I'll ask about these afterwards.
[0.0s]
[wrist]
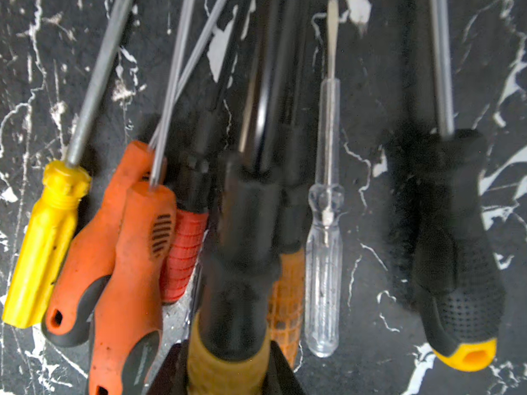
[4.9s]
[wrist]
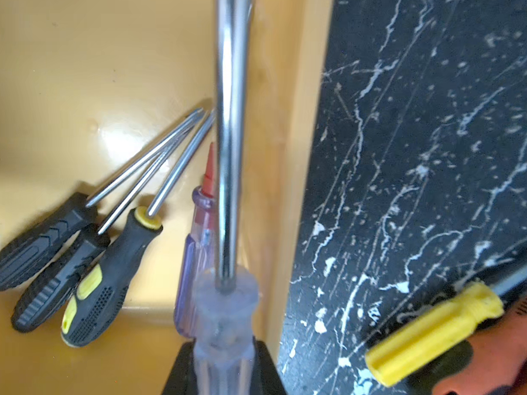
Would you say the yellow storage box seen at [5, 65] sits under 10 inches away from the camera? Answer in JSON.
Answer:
{"estimate": true}
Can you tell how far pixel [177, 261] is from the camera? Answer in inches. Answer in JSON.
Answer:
{"estimate_in": 6.4}
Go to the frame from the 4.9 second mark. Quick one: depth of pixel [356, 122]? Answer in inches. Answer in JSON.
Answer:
{"estimate_in": 6.3}
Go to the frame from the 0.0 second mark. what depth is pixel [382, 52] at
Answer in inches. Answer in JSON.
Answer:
{"estimate_in": 4.2}
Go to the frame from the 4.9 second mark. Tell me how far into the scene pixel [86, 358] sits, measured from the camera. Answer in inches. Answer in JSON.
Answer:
{"estimate_in": 5.8}
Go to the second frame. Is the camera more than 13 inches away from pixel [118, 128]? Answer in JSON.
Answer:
{"estimate": false}
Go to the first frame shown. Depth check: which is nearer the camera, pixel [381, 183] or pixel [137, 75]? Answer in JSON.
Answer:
{"estimate": "pixel [137, 75]"}
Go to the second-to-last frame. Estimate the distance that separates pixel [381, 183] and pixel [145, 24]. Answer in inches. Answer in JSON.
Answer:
{"estimate_in": 4.1}
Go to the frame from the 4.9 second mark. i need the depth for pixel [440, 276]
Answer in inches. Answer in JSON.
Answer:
{"estimate_in": 6.7}
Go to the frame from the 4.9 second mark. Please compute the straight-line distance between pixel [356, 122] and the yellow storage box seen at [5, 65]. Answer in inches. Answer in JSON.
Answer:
{"estimate_in": 6.9}
